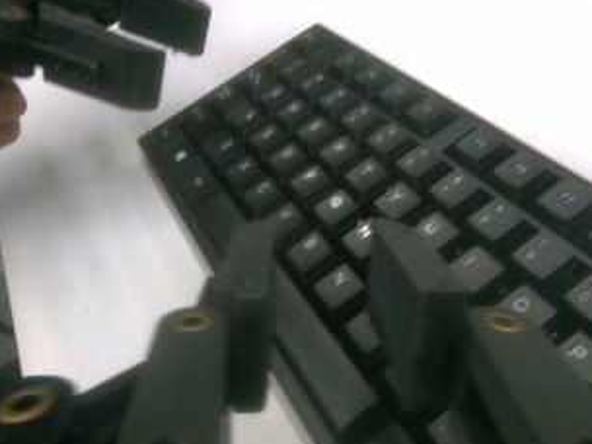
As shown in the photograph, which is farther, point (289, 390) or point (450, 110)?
point (450, 110)

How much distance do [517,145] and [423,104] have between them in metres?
0.04

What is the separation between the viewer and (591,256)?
0.14 m

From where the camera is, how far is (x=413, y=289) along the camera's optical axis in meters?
0.07

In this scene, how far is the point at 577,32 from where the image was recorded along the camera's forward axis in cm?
22.4

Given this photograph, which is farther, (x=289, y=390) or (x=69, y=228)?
(x=69, y=228)

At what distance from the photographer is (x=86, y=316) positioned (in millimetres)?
191

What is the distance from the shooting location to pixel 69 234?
22.4cm

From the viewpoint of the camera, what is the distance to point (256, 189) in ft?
0.60

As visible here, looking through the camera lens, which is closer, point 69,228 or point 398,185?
point 398,185

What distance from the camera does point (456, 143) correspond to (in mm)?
169

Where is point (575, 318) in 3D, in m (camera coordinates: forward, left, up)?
(0.126, -0.082, -0.028)

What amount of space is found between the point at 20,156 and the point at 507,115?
29.5 cm

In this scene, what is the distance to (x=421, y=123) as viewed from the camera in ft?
0.59

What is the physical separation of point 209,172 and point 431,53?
14.4cm

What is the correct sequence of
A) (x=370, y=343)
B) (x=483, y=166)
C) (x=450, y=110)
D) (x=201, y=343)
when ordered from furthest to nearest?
(x=450, y=110), (x=483, y=166), (x=370, y=343), (x=201, y=343)

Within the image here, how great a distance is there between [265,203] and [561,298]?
4.32 inches

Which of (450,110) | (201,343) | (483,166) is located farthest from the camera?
(450,110)

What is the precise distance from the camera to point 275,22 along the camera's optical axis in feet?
0.98

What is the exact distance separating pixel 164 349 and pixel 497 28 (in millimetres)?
258

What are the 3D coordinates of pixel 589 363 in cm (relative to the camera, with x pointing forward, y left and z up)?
(11.6, -7.9, -3.8)

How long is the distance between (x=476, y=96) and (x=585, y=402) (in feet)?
0.62

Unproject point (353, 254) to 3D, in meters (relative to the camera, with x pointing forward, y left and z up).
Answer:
(0.154, -0.021, -0.012)
